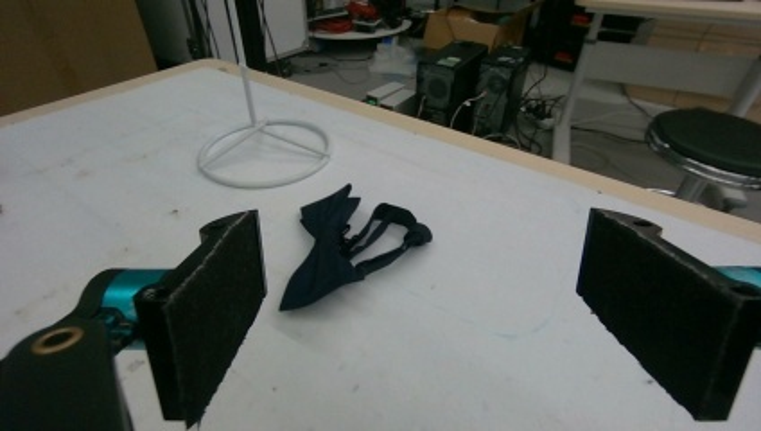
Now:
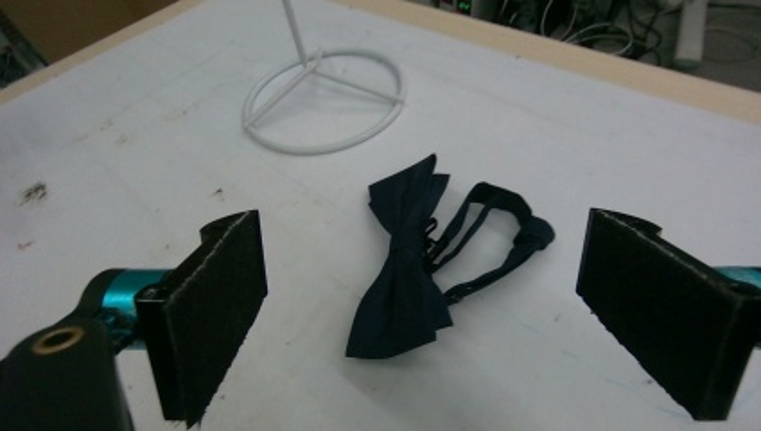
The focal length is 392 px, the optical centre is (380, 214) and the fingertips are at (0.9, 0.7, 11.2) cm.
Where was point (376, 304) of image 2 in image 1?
[303, 275]
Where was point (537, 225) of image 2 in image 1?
[418, 227]
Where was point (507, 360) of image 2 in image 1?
[397, 312]
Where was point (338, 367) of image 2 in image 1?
[272, 322]
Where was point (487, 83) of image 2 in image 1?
[392, 148]
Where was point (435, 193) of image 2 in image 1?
[349, 208]
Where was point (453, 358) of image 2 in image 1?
[359, 313]
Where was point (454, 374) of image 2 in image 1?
[359, 322]
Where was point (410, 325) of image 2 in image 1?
[328, 278]
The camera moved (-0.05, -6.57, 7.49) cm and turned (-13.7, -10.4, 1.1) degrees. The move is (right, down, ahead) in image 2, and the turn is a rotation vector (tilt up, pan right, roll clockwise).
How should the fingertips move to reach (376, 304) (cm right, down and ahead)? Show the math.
In image 1: (303, 275)
Lens distortion: small
Without the rotation = (303, 275) rotated by (13.7, 10.4, -1.1) degrees = (376, 181)
Shift in y = 181 - 304 = -123 px
Pixels from centre = 181 - 214 = -33 px
Depth = (focal length * move down - pixels from centre * move ahead) / shift = (392 * (-6.57) - (-33) * 7.49) / (-123) = (-2575.44 - (-247.17)) / (-123) = -2328.27 / (-123) = 18.9 cm
Right of the camera = (x - centre x) * depth / focal length = (376 - 380) * 18.9 / 392 = -0.2 cm
Down from the camera = (y - centre y) * depth / focal length = (304 - 214) * 18.9 / 392 = 4.3 cm
Offset = (right, down, depth) - fingertips = (-0.2, 4.3, 18.9) - (0.9, 0.7, 11.2) = (-1.1, 3.6, 7.7) cm
Between the fingers? no
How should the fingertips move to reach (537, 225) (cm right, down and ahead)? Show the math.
In image 1: (418, 227)
Lens distortion: small
Without the rotation = (418, 227) rotated by (13.7, 10.4, -1.1) degrees = (493, 129)
Shift in y = 129 - 225 = -96 px
Pixels from centre = 129 - 214 = -85 px
Depth = (focal length * move down - pixels from centre * move ahead) / shift = (392 * (-6.57) - (-85) * 7.49) / (-96) = (-2575.44 - (-636.65)) / (-96) = -1938.79 / (-96) = 20.2 cm
Right of the camera = (x - centre x) * depth / focal length = (537 - 380) * 20.2 / 392 = 8.1 cm
Down from the camera = (y - centre y) * depth / focal length = (225 - 214) * 20.2 / 392 = 0.6 cm
Offset = (right, down, depth) - fingertips = (8.1, 0.6, 20.2) - (0.9, 0.7, 11.2) = (7.2, -0.1, 9.0) cm
Between the fingers? no
